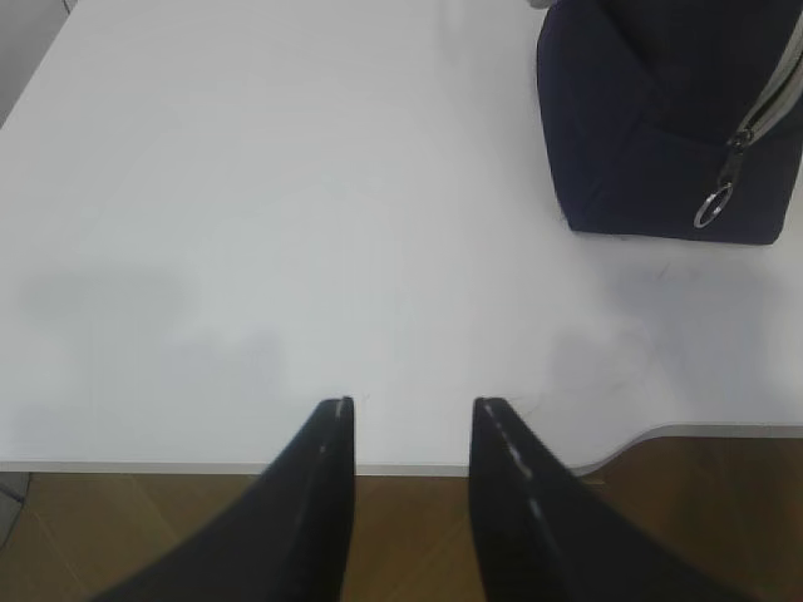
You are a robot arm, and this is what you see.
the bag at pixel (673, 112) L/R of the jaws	right
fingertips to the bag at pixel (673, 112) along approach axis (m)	0.213
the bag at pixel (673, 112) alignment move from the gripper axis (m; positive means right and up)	(0.128, 0.044)
